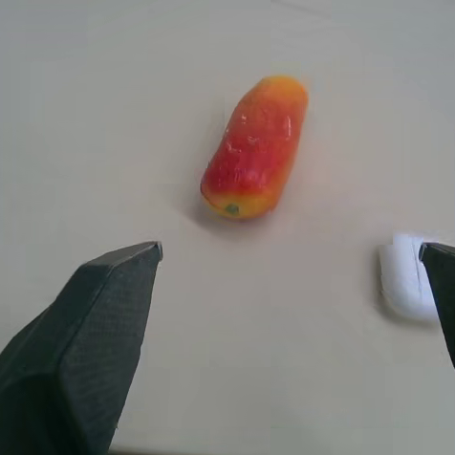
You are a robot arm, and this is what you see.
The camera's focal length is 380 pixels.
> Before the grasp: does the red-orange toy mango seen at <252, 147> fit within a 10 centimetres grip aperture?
yes
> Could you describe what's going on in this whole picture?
A glossy red and yellow toy-like fruit, resembling a mango, lies on a plain pale surface. A rounded white object sits at the right edge, partly hidden by a dark gripper finger. Another dark finger reaches in from the lower left.
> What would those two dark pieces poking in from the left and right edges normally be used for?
They look like gripper fingers, which are used to grasp and hold objects.
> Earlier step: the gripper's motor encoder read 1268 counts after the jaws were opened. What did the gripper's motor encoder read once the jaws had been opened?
It read 1268 counts.
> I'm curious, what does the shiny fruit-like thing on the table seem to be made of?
Glossy plastic, or something similar
